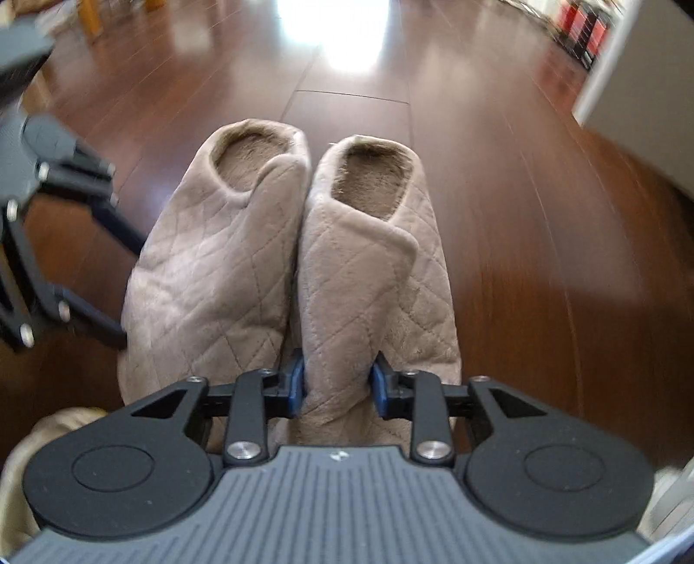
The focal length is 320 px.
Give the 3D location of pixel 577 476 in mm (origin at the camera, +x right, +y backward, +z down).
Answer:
(45, -41, 37)

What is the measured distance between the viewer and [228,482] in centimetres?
4.7

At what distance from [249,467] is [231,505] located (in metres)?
0.010

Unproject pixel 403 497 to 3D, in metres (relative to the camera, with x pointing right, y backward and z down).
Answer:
(0.010, -0.045, 0.036)

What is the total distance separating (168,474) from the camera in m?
0.045

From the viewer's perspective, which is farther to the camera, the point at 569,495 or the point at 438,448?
the point at 438,448

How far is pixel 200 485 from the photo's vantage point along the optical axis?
45mm

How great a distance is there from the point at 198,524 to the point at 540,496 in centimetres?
5.7

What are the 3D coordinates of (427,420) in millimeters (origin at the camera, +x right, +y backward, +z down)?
(21, -70, 32)

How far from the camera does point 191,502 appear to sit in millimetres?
41

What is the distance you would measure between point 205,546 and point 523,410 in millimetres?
78

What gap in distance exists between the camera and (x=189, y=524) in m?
0.036

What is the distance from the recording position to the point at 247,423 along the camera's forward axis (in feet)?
0.221

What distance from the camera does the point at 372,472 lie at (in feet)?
0.169

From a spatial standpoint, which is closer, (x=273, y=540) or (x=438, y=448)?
(x=273, y=540)

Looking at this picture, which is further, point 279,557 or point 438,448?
point 438,448

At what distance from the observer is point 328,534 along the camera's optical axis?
1.48 inches

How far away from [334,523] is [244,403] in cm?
4.4

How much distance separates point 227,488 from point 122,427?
3.1cm

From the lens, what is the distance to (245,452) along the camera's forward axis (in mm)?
56
